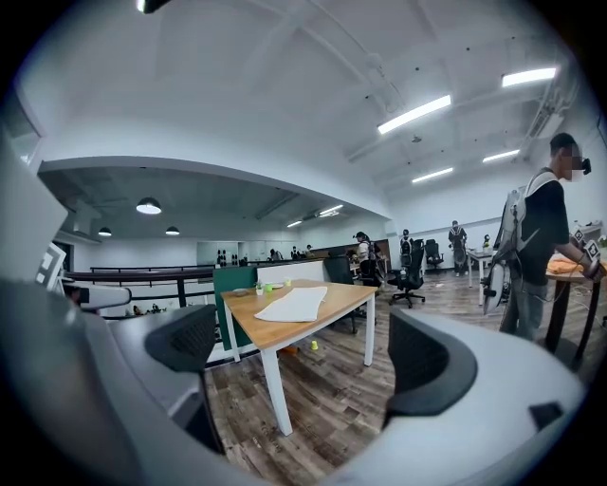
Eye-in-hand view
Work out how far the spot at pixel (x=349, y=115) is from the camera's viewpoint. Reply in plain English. Along the camera's viewing axis, the spot at pixel (x=349, y=115) is 2.23m out.
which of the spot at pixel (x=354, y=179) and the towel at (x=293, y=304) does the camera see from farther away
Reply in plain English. In terms of distance to the camera, between the spot at pixel (x=354, y=179) and the towel at (x=293, y=304) the larger belongs to the spot at pixel (x=354, y=179).
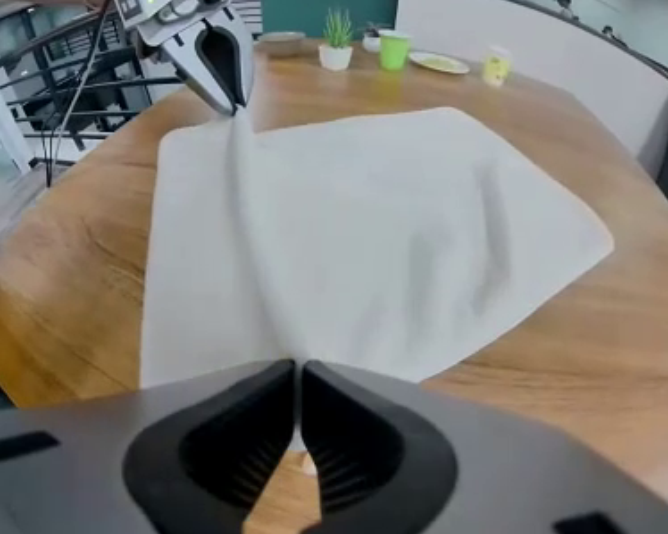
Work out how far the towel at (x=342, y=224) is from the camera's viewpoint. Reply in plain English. Along the camera's viewing axis, the towel at (x=342, y=224) is 0.23m out.
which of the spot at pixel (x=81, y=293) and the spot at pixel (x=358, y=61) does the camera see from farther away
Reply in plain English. In terms of distance to the camera, between the spot at pixel (x=81, y=293) and the spot at pixel (x=358, y=61) the larger belongs to the spot at pixel (x=358, y=61).
